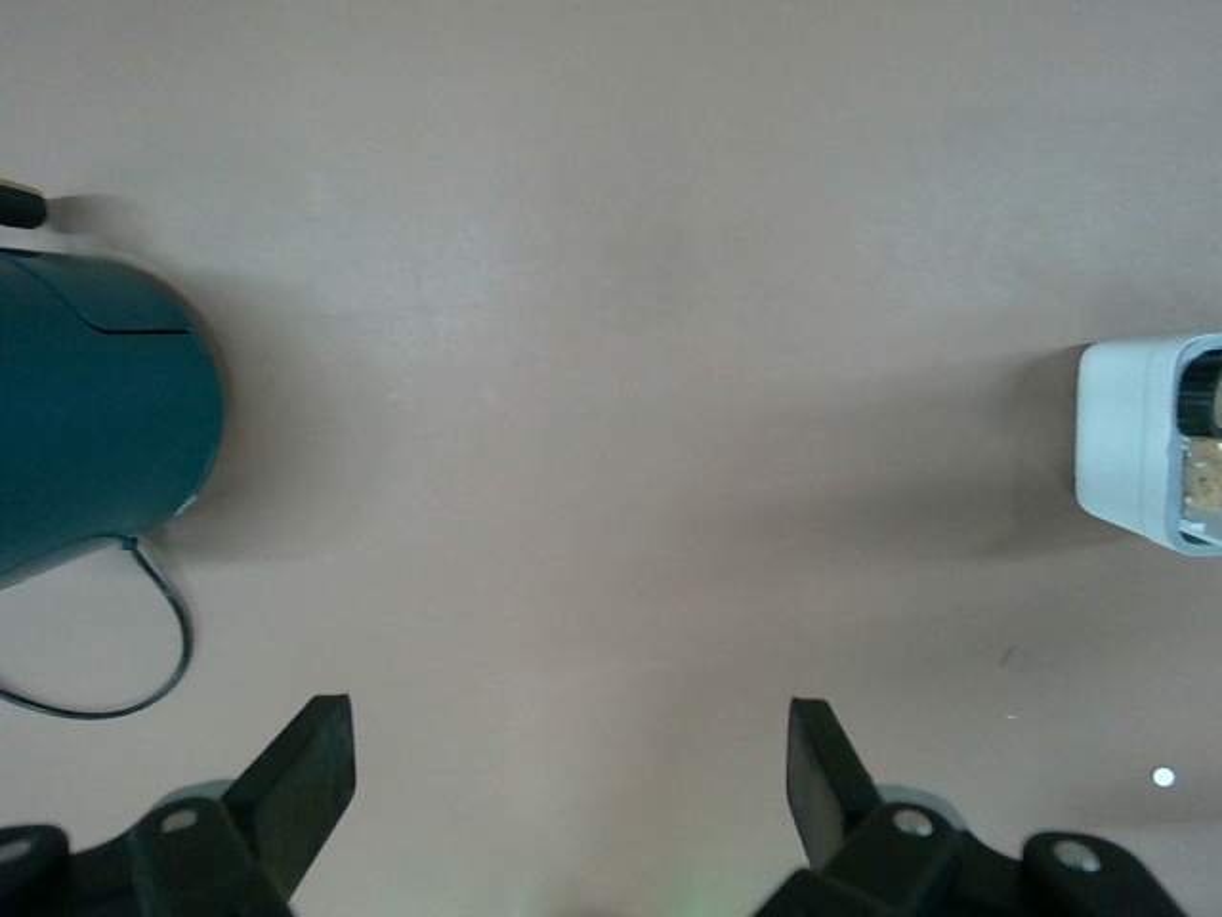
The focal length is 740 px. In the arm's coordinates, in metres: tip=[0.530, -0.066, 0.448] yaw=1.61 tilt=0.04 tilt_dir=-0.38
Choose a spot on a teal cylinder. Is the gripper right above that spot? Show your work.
Teal cylinder: pixel (111, 415)
Going straight down, the gripper lands at: (614, 472)
Offset right in the picture ≈ -0.316 m
Offset up in the picture ≈ 0.062 m
Picture right, in the arm's axes = (cos(yaw), sin(yaw)) = (cos(1.61), sin(1.61)) = (-0.039, 0.999)
Picture up, in the arm's axes = (-sin(yaw), cos(yaw)) = (-0.999, -0.039)
Move = offset right × picture right + offset up × picture up = -0.316 × (-0.039, 0.999) + 0.062 × (-0.999, -0.039) = (-0.050, -0.318) m
New position = tip + move = (0.530, -0.066) + (-0.050, -0.318) = (0.480, -0.384) m
Distance to move = √((-0.050)² + (-0.318)²) = 0.322 m
Lined up (within 0.02 m)? 0.322 ≥ 0.02, so no
